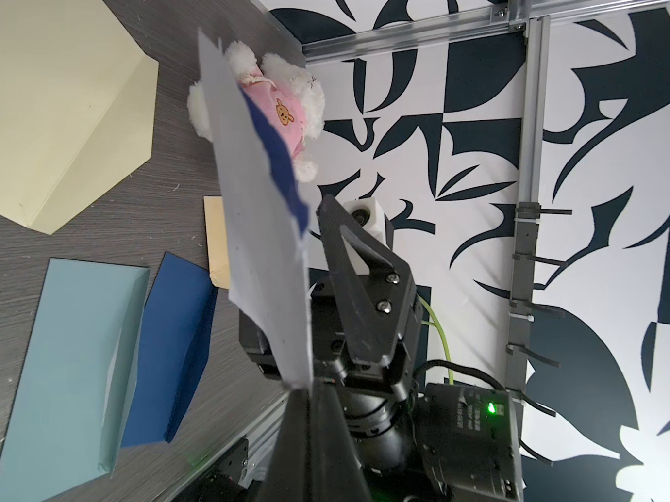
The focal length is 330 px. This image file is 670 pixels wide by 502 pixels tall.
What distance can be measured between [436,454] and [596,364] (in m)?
0.538

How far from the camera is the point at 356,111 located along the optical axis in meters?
0.734

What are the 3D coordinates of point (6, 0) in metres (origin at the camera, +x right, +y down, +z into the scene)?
(-0.277, -0.198, 0.235)

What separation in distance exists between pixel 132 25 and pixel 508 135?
0.628 meters

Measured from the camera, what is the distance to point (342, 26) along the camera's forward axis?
0.657 m

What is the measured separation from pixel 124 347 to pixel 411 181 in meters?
0.579

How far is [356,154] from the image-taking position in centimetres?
74.1

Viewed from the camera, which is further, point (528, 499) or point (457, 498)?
point (528, 499)

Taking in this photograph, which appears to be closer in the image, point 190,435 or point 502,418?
point 502,418

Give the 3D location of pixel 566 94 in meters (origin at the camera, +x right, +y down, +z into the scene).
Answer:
(0.401, -0.258, 0.588)

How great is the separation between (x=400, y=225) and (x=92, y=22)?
0.594 metres

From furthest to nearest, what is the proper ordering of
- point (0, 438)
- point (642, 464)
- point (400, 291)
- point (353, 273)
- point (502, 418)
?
point (642, 464) → point (0, 438) → point (502, 418) → point (400, 291) → point (353, 273)

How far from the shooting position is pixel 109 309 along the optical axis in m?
0.349

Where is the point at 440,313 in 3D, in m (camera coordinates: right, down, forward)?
(0.210, 0.115, 0.696)

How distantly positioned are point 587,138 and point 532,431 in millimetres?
494

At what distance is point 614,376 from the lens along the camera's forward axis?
598 millimetres

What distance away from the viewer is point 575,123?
23.15 inches

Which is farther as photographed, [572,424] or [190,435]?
[572,424]

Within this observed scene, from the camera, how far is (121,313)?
0.363 metres

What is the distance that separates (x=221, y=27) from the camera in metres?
0.469

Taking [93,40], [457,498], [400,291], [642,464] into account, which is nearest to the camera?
[400,291]

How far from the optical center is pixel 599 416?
2.001 feet

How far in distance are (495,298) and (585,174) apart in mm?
249
